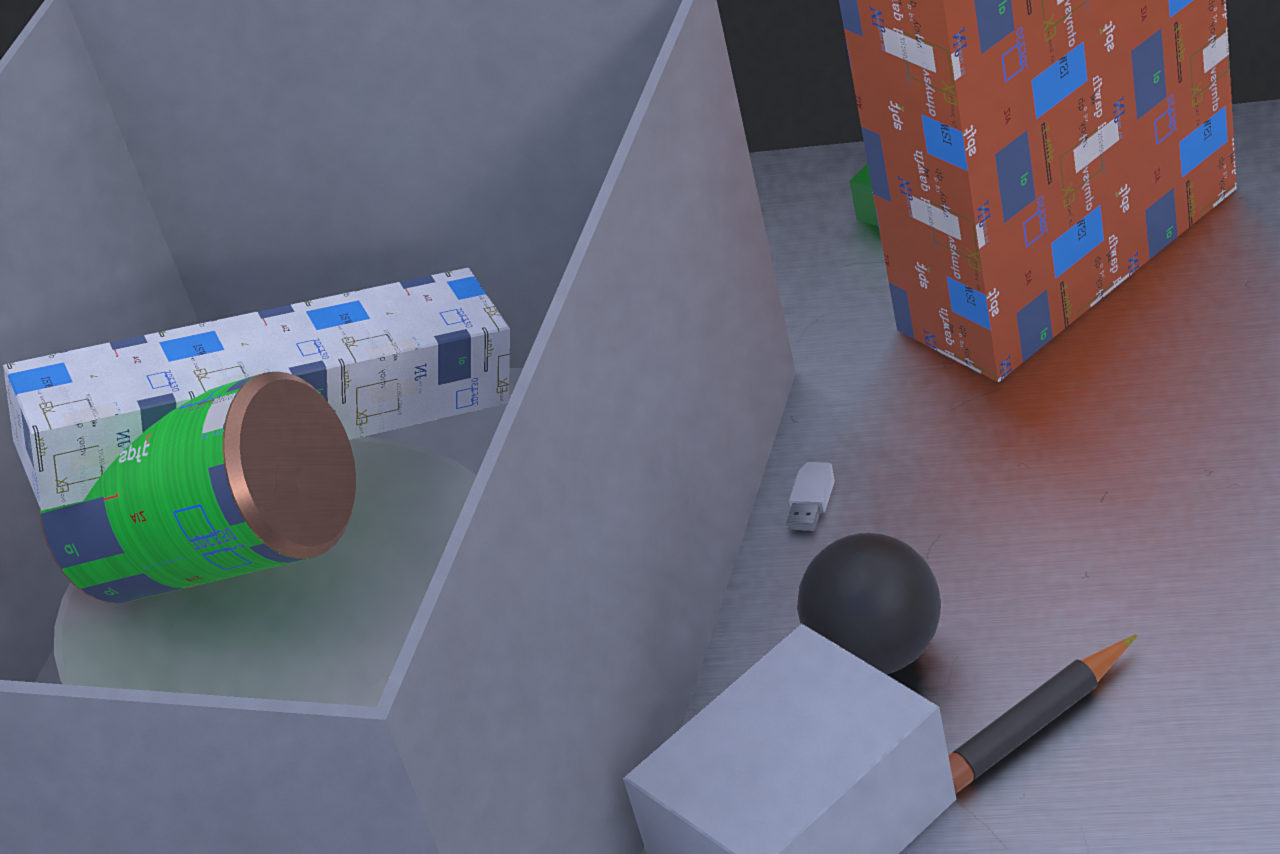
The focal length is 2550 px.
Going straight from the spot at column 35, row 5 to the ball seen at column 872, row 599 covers 94 cm.
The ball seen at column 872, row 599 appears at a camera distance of 98 cm.
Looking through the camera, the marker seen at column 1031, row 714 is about 97 cm away.
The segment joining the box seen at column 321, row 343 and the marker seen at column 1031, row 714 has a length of 32 cm.
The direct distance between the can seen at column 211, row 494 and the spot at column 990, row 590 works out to 32 cm.
